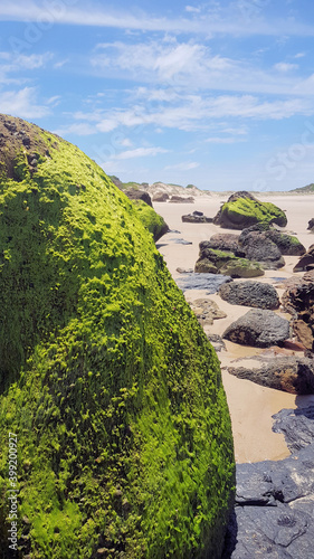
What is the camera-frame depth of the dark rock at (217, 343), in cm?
640.2
